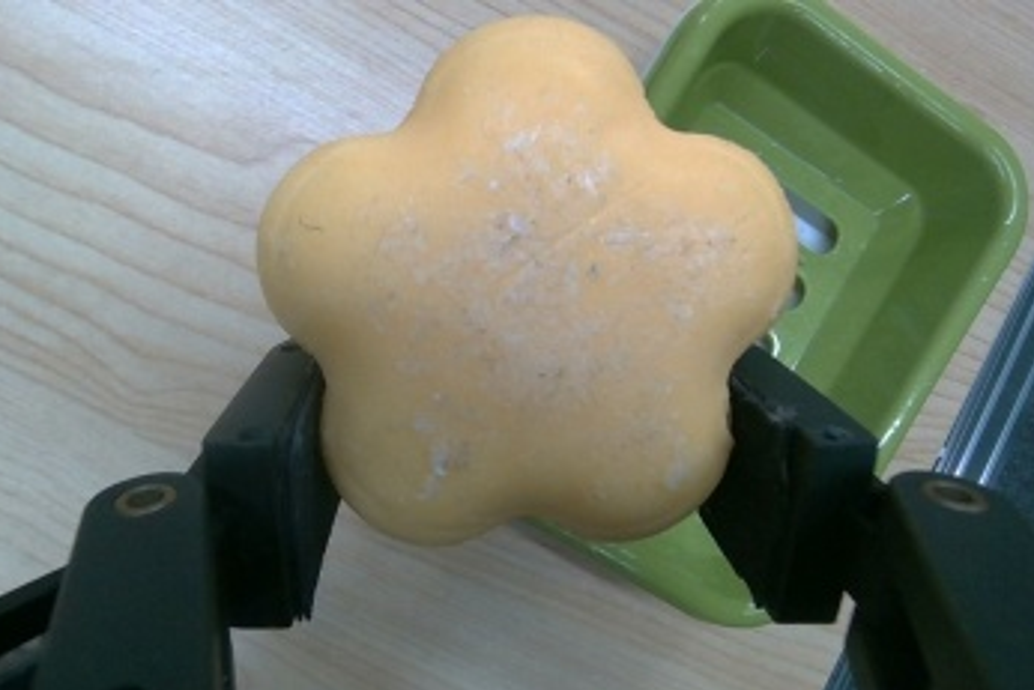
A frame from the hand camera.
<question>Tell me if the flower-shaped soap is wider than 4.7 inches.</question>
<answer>no</answer>
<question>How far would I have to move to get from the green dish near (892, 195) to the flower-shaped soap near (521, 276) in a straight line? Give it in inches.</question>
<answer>around 5.9 inches</answer>
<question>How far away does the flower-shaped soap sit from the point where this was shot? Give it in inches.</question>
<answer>around 2.7 inches</answer>
